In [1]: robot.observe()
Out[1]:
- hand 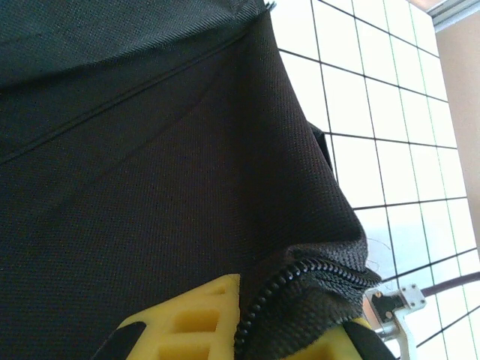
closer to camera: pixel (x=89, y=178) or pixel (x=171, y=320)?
Pixel (x=171, y=320).
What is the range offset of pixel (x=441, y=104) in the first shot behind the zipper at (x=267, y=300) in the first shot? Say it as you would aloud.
Fifty-three centimetres.
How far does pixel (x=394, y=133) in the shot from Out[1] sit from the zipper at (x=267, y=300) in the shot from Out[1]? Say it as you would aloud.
Forty-nine centimetres.
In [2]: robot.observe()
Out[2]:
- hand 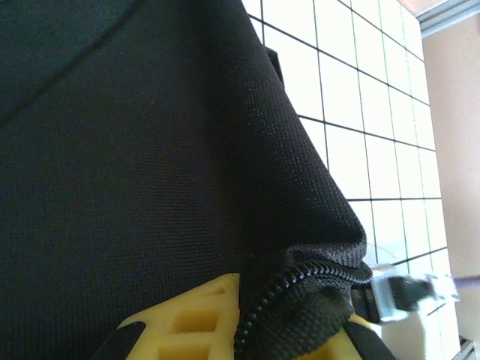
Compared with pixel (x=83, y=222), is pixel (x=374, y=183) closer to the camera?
No.
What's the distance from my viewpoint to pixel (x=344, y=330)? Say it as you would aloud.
Six centimetres.
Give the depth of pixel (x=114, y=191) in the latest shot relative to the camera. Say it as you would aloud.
Seventeen centimetres.
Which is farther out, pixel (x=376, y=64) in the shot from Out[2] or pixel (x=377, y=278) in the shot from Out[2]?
Pixel (x=376, y=64) in the shot from Out[2].
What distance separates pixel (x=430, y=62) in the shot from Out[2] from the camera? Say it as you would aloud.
Seventy-one centimetres.
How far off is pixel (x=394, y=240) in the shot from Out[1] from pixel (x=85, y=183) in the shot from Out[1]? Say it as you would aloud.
Forty-one centimetres.
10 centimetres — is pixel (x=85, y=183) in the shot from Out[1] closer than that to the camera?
No.
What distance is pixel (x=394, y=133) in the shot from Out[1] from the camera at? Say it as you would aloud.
Forty-eight centimetres.
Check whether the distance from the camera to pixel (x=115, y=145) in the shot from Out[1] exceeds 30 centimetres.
No.
